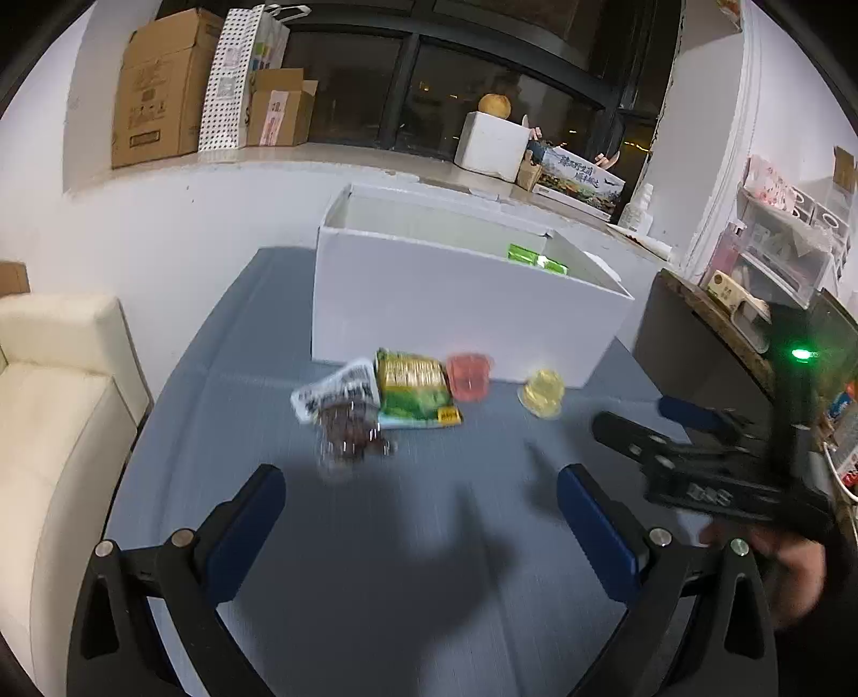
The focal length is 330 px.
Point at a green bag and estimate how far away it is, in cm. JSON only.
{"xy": [416, 392], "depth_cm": 25.2}
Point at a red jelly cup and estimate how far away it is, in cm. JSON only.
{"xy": [470, 376], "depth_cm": 27.9}
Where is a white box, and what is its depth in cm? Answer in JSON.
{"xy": [461, 301], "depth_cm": 25.2}
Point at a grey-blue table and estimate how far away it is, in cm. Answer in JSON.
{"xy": [376, 536], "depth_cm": 17.7}
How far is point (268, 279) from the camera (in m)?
0.371
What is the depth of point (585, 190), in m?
0.775
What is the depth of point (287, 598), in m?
0.135
